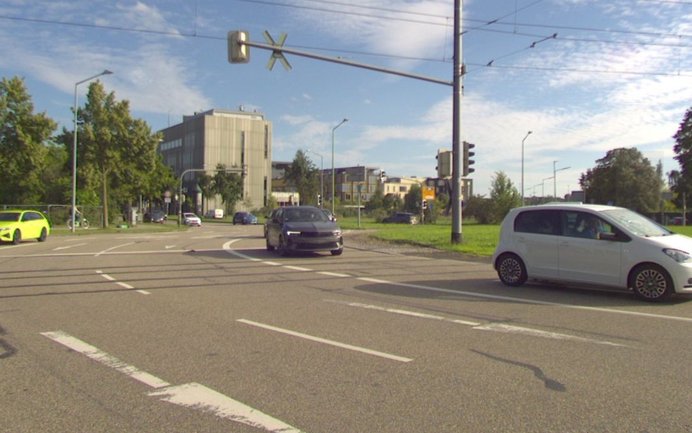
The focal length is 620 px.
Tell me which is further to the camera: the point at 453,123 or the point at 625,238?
the point at 453,123

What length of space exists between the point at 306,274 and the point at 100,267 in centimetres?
586

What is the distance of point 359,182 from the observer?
166 ft

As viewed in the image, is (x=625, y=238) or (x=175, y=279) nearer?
(x=625, y=238)

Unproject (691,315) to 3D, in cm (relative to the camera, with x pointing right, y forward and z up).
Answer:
(449, 837, -125)

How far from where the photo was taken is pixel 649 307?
900 centimetres

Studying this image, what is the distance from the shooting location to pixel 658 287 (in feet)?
31.8

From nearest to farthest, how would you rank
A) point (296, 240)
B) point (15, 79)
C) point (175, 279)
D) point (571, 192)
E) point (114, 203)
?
1. point (175, 279)
2. point (296, 240)
3. point (15, 79)
4. point (114, 203)
5. point (571, 192)

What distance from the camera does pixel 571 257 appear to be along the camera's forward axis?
10474mm

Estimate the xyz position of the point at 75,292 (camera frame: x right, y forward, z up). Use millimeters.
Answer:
(-4737, 10816, -1301)

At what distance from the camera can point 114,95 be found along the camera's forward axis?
44.1m

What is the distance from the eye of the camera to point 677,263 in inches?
392

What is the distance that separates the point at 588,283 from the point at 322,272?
234 inches

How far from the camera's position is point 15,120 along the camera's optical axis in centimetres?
3523

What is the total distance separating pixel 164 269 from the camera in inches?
595

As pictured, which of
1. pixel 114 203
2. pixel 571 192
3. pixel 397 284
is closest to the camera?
pixel 397 284

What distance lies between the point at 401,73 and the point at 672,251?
11515mm

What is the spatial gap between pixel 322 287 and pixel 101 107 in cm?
3611

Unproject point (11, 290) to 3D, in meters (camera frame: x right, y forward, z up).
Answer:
(-6.07, 11.17, -1.31)

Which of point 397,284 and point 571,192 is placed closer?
point 397,284

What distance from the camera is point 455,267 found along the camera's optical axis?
49.8 feet

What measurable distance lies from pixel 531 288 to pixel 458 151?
10.2m

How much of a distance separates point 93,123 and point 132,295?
3551cm
